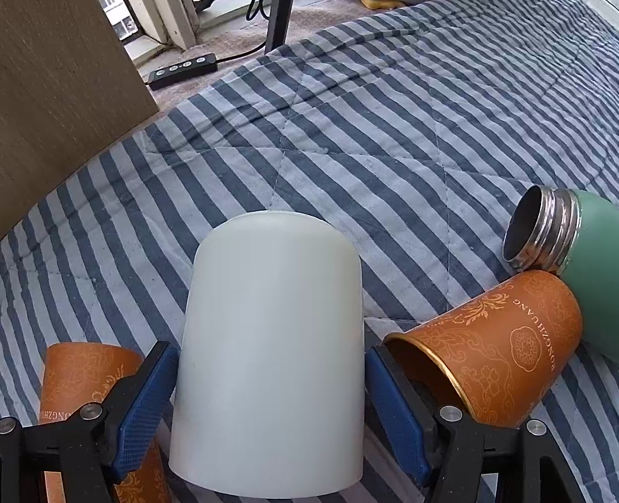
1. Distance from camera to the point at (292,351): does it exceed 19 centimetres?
no
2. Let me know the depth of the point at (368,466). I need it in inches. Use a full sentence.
In camera coordinates, the point at (368,466) has a depth of 5.2 inches.
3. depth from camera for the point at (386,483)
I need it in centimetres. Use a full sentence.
The point at (386,483) sits 12.8 centimetres from the camera.
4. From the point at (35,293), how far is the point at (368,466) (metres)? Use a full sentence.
Taking depth into account, the point at (35,293) and the point at (368,466) are 0.241 metres apart.
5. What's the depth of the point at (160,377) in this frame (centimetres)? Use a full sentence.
The point at (160,377) lies at roughly 9.2 centimetres from the camera.
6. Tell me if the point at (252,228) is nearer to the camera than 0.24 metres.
yes
